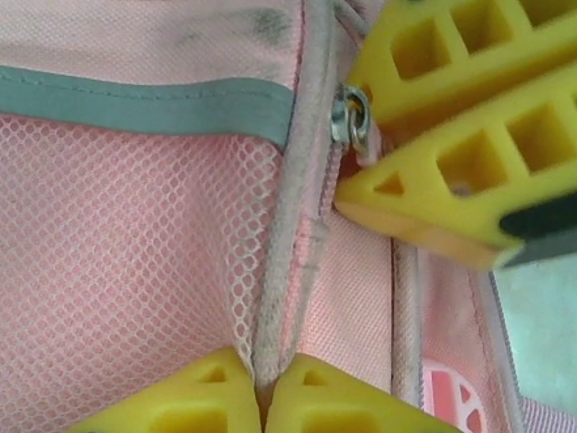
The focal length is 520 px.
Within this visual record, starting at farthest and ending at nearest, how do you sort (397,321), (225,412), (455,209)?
(397,321), (455,209), (225,412)

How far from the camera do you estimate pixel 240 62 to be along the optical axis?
9.0cm

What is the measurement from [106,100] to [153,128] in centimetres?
1.3

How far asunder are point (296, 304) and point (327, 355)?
0.028 meters

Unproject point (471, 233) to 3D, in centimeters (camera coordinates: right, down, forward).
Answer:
(3.2, 0.3, 9.2)

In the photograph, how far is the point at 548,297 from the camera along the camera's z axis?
206 millimetres

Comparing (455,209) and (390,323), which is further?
(390,323)

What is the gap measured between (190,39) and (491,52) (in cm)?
5.6

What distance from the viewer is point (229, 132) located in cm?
8.7

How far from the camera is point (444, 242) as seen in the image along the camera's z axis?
0.101 m

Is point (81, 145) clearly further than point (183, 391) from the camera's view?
Yes

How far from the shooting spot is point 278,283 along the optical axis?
80 millimetres

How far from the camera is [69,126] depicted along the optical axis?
0.102 m

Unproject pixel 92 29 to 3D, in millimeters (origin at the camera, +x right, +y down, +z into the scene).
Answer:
(-41, -39, 105)

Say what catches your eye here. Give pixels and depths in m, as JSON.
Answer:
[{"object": "pocket piping", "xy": [276, 270], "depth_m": 0.080}]

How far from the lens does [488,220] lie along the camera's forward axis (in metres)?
0.090

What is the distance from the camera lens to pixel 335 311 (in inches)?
4.31

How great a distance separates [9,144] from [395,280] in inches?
3.44
